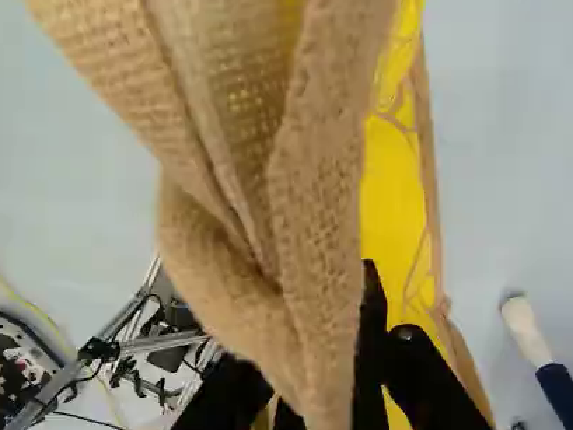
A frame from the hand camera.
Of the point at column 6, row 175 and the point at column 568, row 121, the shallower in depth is the point at column 568, row 121.
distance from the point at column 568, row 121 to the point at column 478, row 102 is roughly 1.0 feet
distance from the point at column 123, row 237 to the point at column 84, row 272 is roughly 0.9 feet
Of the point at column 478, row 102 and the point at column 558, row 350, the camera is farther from the point at column 558, row 350.
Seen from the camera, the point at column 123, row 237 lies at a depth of 4.6 feet.
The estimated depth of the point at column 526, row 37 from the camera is 2.9 feet.
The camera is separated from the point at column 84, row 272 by 4.9 feet.
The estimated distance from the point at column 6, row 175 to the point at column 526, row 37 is 6.2 feet.
